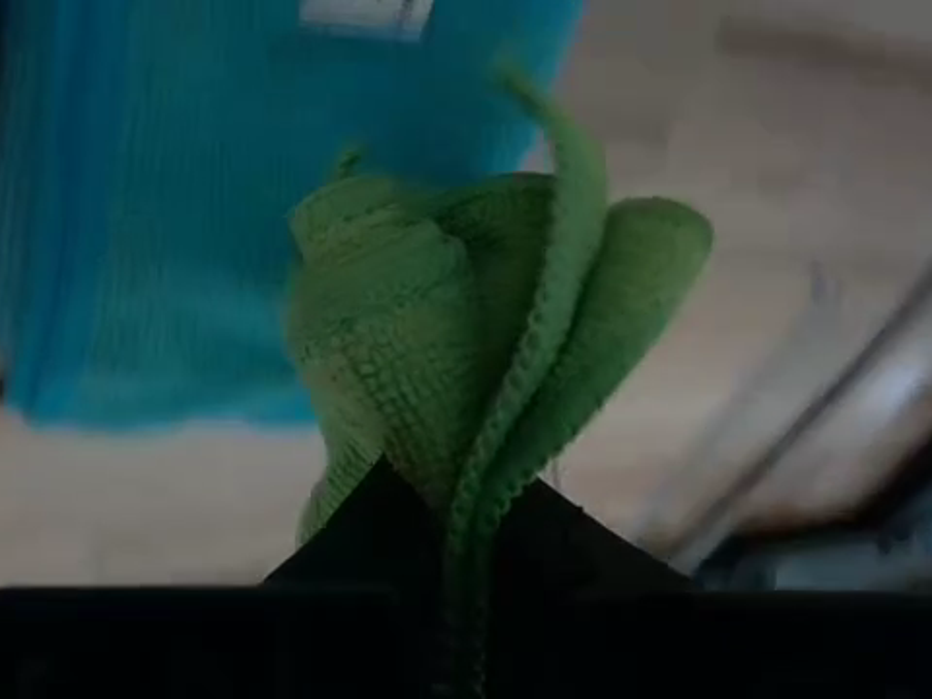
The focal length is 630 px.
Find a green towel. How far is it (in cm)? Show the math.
Pixel: (486, 294)
Edge pixels: (294, 274), (581, 426)
Size in the image = sqrt((581 - 294)**2 + (426 - 274)**2) = 325 px
True size ~ 4.8 cm
Depth = focal length * true size / size in the image = 630 * 4.8 / 325 = 9.3 cm
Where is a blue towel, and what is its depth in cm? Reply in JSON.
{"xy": [179, 109], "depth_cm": 12.4}
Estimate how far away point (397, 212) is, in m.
0.101
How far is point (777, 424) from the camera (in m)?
0.281
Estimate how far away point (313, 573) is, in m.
0.060
